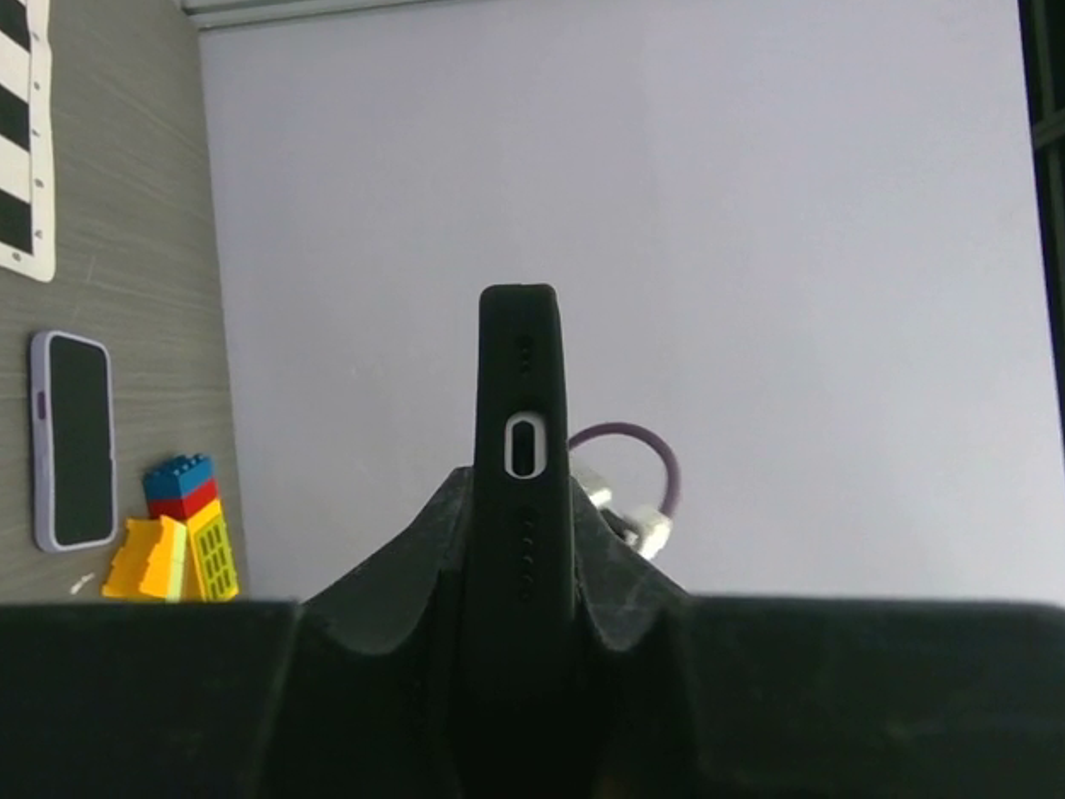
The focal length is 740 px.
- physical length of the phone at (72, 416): 15.2 cm.
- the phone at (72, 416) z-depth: 51.8 cm.
